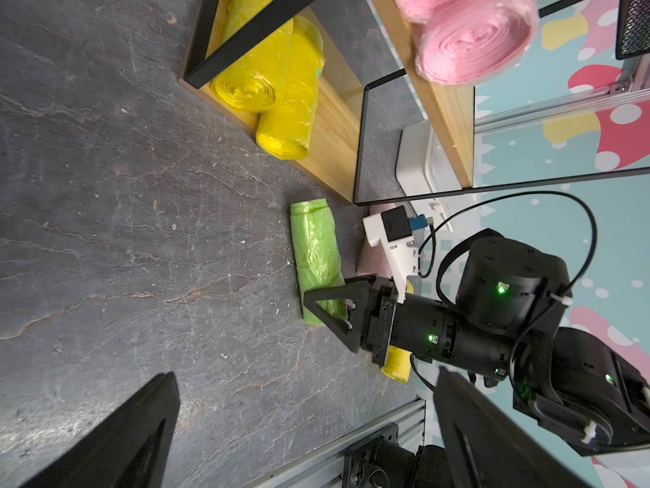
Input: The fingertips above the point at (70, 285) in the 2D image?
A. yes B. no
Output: B. no
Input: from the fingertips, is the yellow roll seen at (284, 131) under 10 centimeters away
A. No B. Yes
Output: A. No
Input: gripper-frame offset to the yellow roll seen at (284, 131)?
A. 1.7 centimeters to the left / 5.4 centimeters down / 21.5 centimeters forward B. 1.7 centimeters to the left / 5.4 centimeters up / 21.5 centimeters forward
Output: B. 1.7 centimeters to the left / 5.4 centimeters up / 21.5 centimeters forward
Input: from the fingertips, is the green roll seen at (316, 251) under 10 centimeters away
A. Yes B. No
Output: B. No
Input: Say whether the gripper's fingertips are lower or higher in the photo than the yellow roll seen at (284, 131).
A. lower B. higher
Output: A. lower
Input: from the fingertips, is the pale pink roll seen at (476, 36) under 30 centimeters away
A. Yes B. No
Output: A. Yes
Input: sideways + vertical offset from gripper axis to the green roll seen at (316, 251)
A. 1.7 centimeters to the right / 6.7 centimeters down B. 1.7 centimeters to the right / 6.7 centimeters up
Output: A. 1.7 centimeters to the right / 6.7 centimeters down
